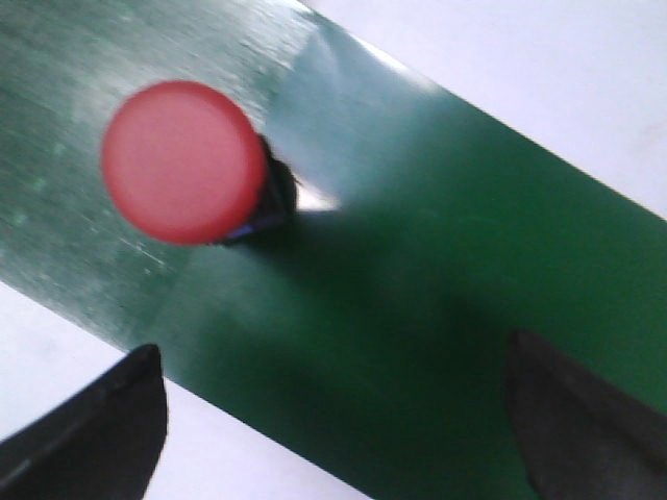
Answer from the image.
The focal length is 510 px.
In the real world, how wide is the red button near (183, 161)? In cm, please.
3.1 cm
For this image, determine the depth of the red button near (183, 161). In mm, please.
95 mm
